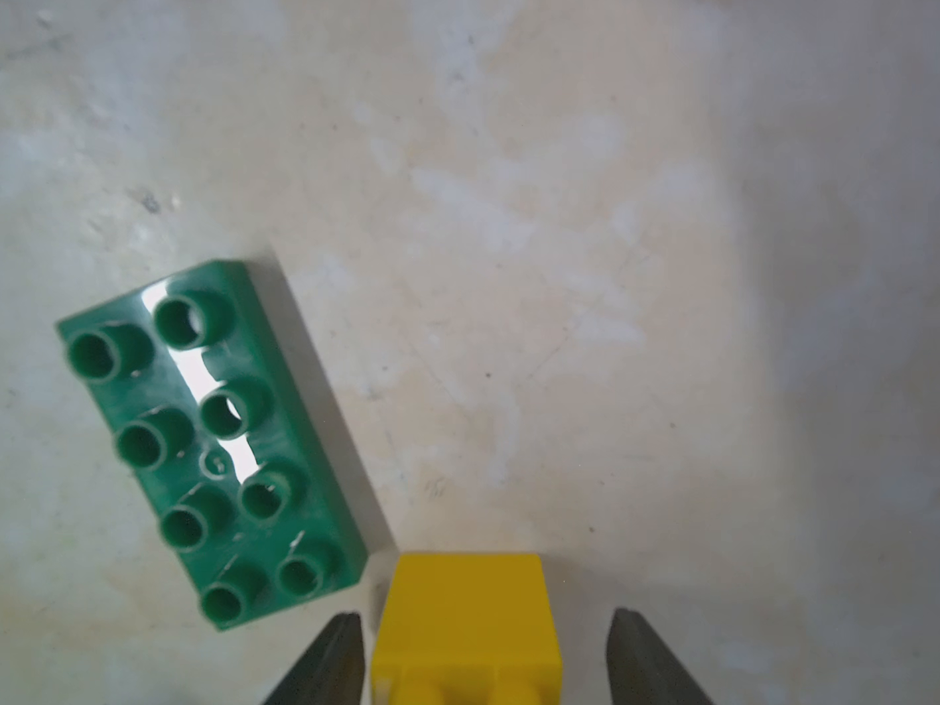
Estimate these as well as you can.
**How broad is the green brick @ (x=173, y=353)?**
3.3 centimetres

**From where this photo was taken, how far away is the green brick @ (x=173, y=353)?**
8.1 centimetres

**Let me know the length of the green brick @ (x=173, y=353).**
6.3 centimetres

